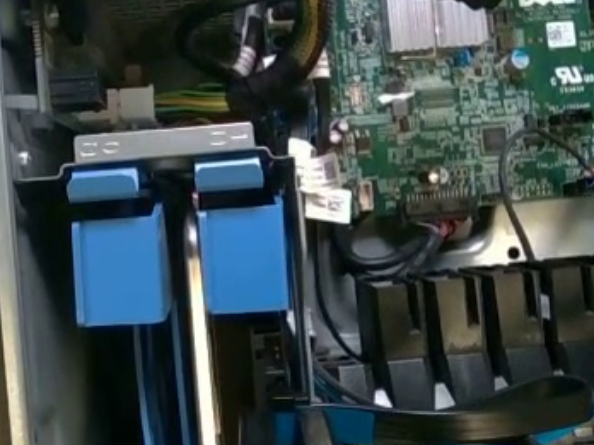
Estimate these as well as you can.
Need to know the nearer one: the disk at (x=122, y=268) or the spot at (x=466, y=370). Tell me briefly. The disk at (x=122, y=268) is closest.
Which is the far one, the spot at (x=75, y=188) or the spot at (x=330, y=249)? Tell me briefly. The spot at (x=330, y=249).
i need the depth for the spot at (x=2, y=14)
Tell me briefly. Maybe 15.0 centimeters.
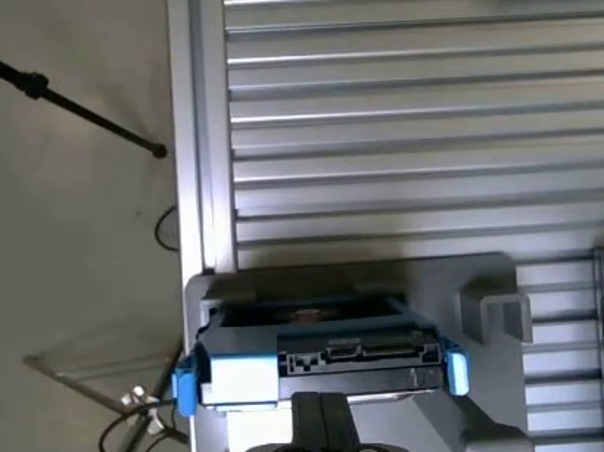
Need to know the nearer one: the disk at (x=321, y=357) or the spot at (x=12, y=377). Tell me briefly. The disk at (x=321, y=357) is closest.
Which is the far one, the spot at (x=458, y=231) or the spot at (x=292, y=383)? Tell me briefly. The spot at (x=458, y=231).
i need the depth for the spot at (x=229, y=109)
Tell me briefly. Maybe 38.3 centimeters.
